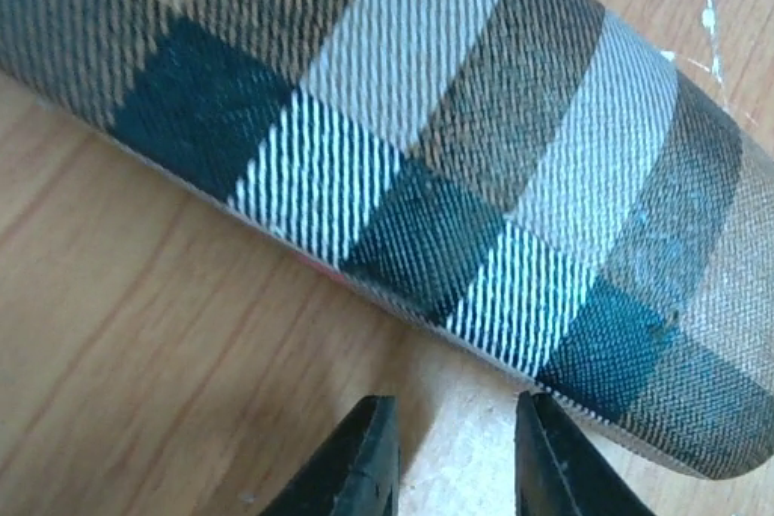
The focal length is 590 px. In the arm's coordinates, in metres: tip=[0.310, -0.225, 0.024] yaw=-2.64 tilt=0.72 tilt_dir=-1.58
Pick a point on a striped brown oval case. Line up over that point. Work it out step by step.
Striped brown oval case: at (313, 32)
Where the gripper would land: (421, 418)
Error right in the image ≈ -0.027 m
Error up in the image ≈ 0.054 m
Image right, in the arm's axes = (cos(yaw), sin(yaw)) = (cos(-2.64), sin(-2.64)) = (-0.877, -0.481)
Image up, in the arm's axes = (-sin(yaw), cos(yaw)) = (0.481, -0.877)
Move = error right × image right + error up × image up = -0.027 × (-0.877, -0.481) + 0.054 × (0.481, -0.877) = (0.050, -0.034) m
New position = tip + move = (0.310, -0.225) + (0.050, -0.034) = (0.360, -0.259) m
Distance to move = √(0.050² + (-0.034)²) = 0.060 m
Lined up before moving (within 0.02 m)? 0.060 ≥ 0.02, so no
